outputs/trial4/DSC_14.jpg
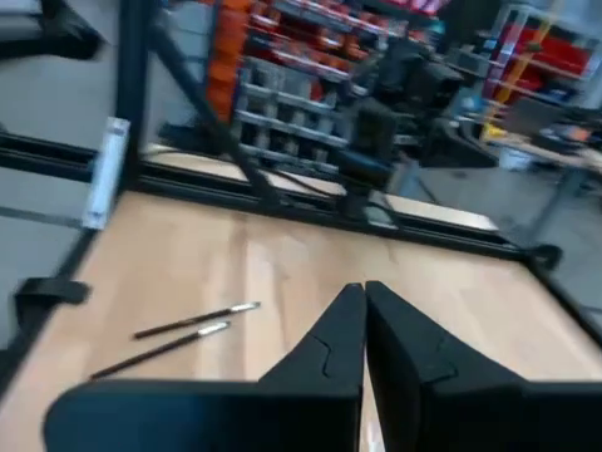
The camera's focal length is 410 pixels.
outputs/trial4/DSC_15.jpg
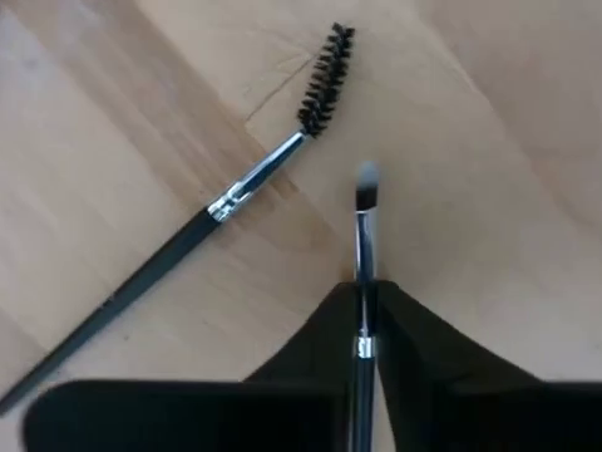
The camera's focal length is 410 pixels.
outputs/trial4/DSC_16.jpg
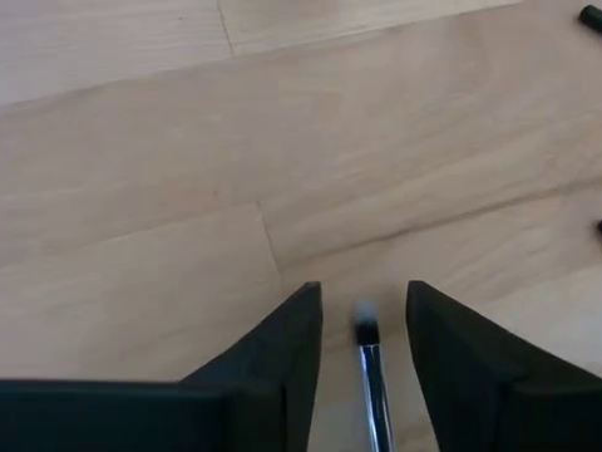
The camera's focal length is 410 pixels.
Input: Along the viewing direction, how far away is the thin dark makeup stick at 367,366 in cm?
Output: 10.3
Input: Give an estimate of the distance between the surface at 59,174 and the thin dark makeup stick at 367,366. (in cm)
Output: 9.5
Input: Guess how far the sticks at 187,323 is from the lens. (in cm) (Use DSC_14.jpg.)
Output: 43.4
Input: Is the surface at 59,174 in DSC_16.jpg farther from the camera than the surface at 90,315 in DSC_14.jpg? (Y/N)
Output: N.
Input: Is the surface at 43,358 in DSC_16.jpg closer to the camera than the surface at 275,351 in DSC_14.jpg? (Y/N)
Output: Y.
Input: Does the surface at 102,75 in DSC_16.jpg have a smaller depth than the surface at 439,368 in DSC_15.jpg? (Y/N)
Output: N.
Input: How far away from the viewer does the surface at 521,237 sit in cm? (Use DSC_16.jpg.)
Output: 11.2
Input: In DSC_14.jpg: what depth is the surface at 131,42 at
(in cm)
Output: 51.9
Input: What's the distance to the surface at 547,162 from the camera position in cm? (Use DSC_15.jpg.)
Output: 8.5
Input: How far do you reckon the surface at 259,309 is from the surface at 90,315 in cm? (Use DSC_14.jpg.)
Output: 17.6
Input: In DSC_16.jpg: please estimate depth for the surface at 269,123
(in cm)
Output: 11.5
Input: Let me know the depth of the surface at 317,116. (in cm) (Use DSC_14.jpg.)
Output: 223.2
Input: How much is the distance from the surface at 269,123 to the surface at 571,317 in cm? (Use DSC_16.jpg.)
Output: 10.1
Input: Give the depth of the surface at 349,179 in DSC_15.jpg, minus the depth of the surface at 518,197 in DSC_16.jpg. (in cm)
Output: -2.2
